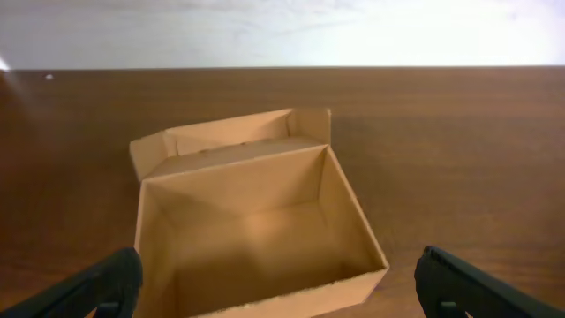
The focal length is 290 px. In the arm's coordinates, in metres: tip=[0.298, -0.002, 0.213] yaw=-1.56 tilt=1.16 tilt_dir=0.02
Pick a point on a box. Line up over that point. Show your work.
Box: pixel (258, 247)
Going straight down, the gripper lands: below the picture
Offset right in the picture: about -0.031 m
Offset up in the picture: about 0.102 m
Picture right, in the arm's axes = (cos(yaw), sin(yaw)) = (cos(-1.56), sin(-1.56)) = (0.011, -1.000)
Picture up, in the arm's axes = (-sin(yaw), cos(yaw)) = (1.000, 0.011)
Move = offset right * picture right + offset up * picture up = -0.031 * (0.011, -1.000) + 0.102 * (1.000, 0.011) = (0.102, 0.032) m
Goal = tip + move = (0.298, -0.002) + (0.102, 0.032) = (0.400, 0.030) m
Length of the move = sqrt(0.102^2 + 0.032^2) = 0.107 m
Already lined up (within 0.02 m)? 0.107 >= 0.02, so no
